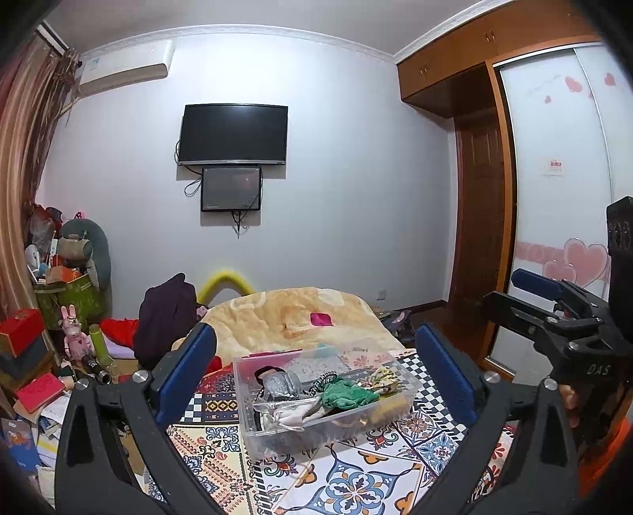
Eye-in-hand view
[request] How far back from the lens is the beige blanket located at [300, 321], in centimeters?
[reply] 88.4 cm
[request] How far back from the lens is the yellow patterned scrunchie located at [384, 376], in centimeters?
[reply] 34.8 cm
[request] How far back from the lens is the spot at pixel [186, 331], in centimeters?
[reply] 77.6 cm
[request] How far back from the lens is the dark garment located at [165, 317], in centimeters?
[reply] 77.0 cm
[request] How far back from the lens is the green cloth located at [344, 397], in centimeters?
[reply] 29.0 cm
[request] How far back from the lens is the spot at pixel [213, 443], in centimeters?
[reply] 24.8 cm
